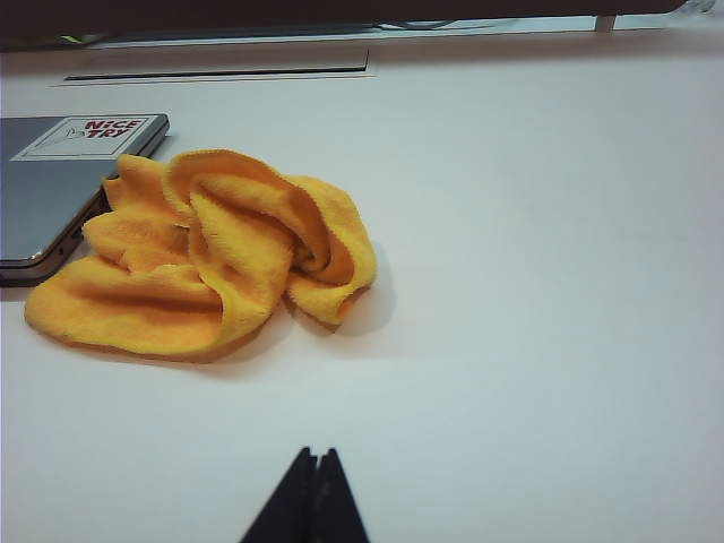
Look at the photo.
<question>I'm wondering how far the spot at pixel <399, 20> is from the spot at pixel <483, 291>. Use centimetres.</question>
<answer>about 52.1 centimeters</answer>
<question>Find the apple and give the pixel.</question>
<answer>no apple visible</answer>
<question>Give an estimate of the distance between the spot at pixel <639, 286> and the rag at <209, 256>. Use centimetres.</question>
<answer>about 24.5 centimeters</answer>
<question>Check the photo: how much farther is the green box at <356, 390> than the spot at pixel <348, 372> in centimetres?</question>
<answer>no green box visible</answer>
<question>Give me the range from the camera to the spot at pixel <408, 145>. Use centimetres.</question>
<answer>about 44.9 centimeters</answer>
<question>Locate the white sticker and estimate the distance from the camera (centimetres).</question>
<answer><96, 132>, 44.8 centimeters</answer>
